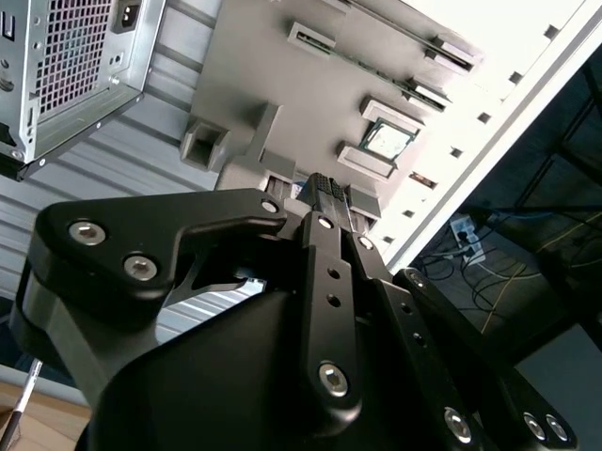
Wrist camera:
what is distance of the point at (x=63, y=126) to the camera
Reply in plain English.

The depth is 0.241 m.

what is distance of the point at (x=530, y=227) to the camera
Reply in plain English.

The depth is 1.309 m.

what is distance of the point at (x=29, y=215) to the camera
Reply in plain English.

The depth is 0.432 m.

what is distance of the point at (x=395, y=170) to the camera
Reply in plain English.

The depth is 0.357 m.

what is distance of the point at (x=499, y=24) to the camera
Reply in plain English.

The depth is 0.300 m.

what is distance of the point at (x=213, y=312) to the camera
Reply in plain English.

The depth is 0.504 m.

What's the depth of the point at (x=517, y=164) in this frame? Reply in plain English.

It's 1.186 m away.

